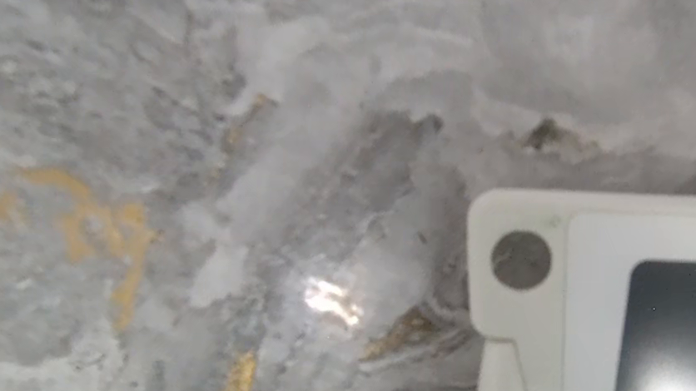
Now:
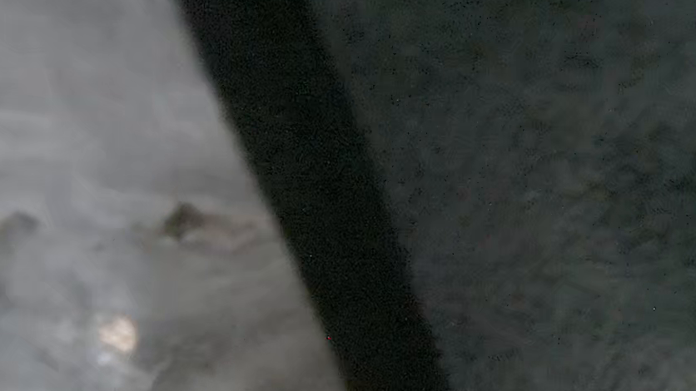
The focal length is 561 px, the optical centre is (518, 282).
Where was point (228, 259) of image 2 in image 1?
[570, 171]
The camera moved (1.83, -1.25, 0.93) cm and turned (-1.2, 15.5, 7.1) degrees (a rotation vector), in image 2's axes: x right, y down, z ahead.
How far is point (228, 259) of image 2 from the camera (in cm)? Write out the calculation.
In image 1: (570, 171)
Lens distortion: small
With the camera's turn undone = (570, 171) rotated by (1.2, -15.5, -7.1) degrees = (402, 161)
Shift in x = 402 - 228 = 174 px
Pixels from centre = 402 - 518 = -116 px
Depth = (focal length * move right - pixels from centre * move ahead) / shift = (561 * 1.83 - (-116) * 0.93) / 174 = (1026.63 - (-107.88)) / 174 = 1134.51 / 174 = 6.5 cm
